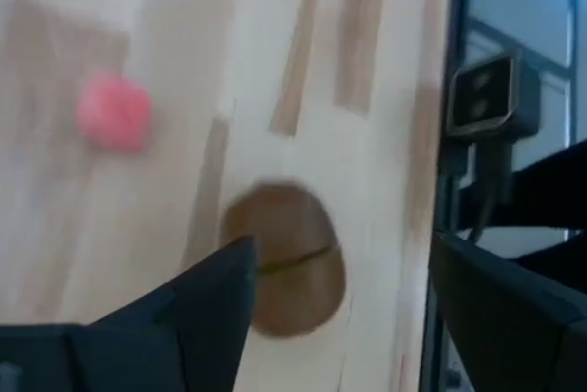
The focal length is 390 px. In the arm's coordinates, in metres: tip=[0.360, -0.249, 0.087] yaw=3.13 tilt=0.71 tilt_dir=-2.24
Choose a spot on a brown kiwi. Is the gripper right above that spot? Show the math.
Brown kiwi: pixel (279, 214)
Going straight down, the gripper lands at: (278, 252)
Error right in the picture: about 0.002 m
Error up in the picture: about 0.015 m
Picture right, in the arm's axes = (cos(yaw), sin(yaw)) = (cos(3.13), sin(3.13)) = (-1.000, 0.012)
Picture up, in the arm's axes = (-sin(yaw), cos(yaw)) = (-0.012, -1.000)
Move = error right * picture right + error up * picture up = 0.002 * (-1.000, 0.012) + 0.015 * (-0.012, -1.000) = (-0.002, -0.015) m
New position = tip + move = (0.360, -0.249) + (-0.002, -0.015) = (0.358, -0.264) m
Length of the move = sqrt((-0.002)^2 + (-0.015)^2) = 0.015 m
Lined up (within 0.02 m)? 0.015 < 0.02, so yes
